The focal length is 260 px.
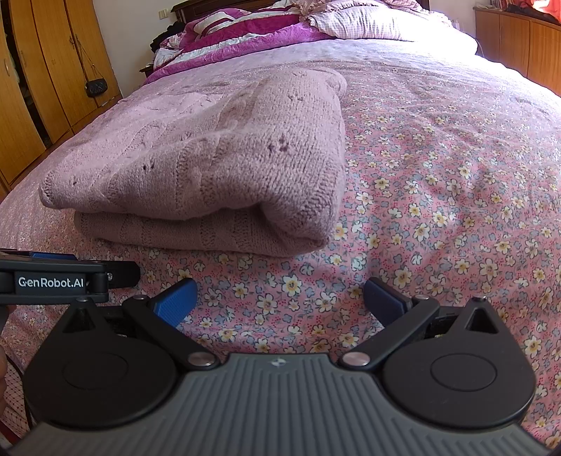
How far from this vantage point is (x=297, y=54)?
2.410 feet

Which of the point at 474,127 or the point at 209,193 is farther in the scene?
the point at 474,127

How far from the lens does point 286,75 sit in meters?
0.171

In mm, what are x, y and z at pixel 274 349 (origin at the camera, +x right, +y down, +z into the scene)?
(-2, 71, 132)

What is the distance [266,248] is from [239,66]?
80.7 cm

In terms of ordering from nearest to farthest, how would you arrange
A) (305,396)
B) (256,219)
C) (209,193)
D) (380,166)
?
(305,396) → (209,193) → (256,219) → (380,166)

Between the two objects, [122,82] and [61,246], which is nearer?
[61,246]

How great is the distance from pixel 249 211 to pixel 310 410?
10.8cm

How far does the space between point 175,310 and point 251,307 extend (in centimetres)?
5.5

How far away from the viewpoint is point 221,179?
0.376ft

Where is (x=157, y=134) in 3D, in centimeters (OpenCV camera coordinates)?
(-9.6, -6.8, 18.8)

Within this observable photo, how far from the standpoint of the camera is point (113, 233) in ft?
0.540

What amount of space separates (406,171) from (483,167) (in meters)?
0.073

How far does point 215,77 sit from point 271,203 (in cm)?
70.0

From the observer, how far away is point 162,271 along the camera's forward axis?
0.535ft

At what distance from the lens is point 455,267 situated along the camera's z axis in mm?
128

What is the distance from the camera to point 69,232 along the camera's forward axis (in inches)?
8.29

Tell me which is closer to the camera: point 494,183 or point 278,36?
point 494,183

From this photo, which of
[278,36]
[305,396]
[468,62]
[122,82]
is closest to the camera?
[305,396]

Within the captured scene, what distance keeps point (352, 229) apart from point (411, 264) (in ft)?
0.140

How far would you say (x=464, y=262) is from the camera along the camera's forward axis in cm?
12.7

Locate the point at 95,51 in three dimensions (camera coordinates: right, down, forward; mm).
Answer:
(-1868, -1723, 1780)

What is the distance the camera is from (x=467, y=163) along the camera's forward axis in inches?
6.70
